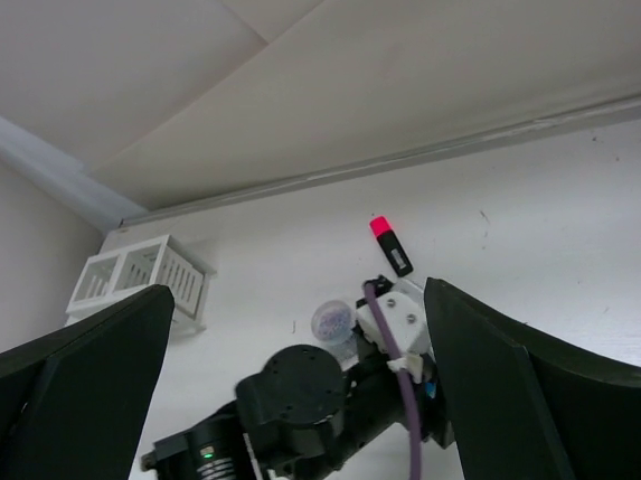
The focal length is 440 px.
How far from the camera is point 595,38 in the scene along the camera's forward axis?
54.0cm

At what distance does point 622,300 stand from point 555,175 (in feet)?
0.63

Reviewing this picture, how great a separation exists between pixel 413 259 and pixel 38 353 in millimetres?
563

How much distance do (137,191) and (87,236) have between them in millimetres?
198

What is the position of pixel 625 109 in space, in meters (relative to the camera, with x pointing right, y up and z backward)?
(0.414, 0.178, -0.597)

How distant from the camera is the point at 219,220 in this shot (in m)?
0.86

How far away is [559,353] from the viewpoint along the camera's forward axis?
0.08 m

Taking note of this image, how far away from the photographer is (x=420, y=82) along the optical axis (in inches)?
24.58

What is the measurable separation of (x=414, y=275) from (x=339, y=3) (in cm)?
36.0

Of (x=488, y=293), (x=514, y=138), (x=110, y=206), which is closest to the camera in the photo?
(x=488, y=293)

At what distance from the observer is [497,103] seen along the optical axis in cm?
64.5

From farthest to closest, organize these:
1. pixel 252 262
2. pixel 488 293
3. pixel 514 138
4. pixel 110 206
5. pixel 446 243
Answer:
pixel 110 206 > pixel 252 262 > pixel 514 138 > pixel 446 243 > pixel 488 293

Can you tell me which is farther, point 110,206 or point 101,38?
point 110,206

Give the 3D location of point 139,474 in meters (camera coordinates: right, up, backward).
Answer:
(-0.259, -0.335, -0.625)

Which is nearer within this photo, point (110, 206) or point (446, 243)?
point (446, 243)

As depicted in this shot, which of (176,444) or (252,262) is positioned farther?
(252,262)

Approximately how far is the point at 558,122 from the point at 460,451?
0.64m

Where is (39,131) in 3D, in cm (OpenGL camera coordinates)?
(-56.8, 21.9, -87.2)

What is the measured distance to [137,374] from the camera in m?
0.12

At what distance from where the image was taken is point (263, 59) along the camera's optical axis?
0.62 m

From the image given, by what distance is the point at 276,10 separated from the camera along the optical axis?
0.55 meters

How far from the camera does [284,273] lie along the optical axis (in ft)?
2.33

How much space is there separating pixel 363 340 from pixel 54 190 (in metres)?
0.93
